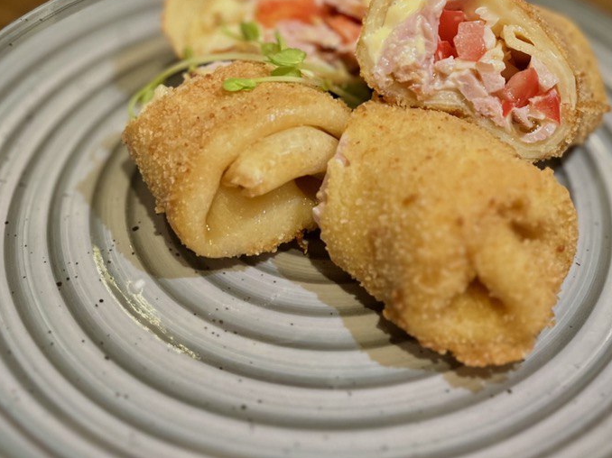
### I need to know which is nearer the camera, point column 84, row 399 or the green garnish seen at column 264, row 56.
Point column 84, row 399.

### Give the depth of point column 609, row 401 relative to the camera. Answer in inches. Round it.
16 in.

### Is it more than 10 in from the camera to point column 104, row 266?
Yes.

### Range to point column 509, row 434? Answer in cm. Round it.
39 cm.

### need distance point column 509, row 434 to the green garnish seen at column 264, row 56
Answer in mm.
160 mm.

